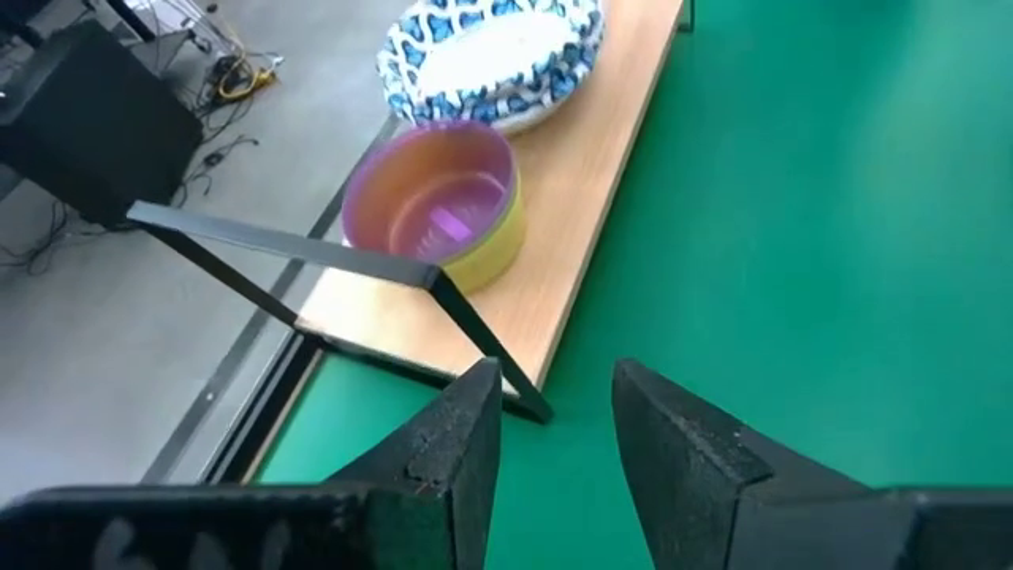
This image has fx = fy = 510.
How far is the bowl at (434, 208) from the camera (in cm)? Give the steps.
Physical size: about 12.1 cm
Edges: (364, 163), (522, 227)
Size in the image = sqrt((522 - 364)^2 + (227 - 163)^2) = 170 px
Distance from the camera = focal length * physical size / size in the image = 510 * 12.1 / 170 = 36.3 cm
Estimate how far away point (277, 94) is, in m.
2.321
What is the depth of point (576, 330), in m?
0.362
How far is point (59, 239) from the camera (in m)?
2.240
